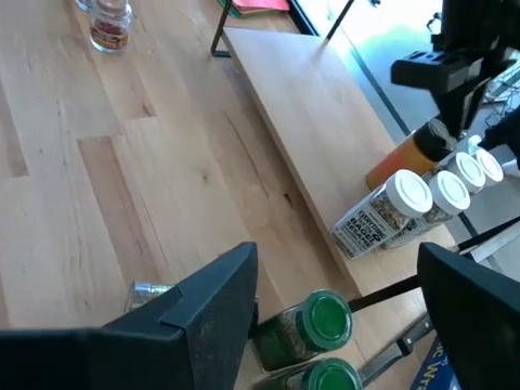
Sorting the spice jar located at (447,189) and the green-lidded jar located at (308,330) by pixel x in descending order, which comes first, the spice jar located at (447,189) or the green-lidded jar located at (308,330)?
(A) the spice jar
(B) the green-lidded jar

A

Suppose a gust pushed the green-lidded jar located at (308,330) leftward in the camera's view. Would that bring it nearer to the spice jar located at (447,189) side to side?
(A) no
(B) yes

A

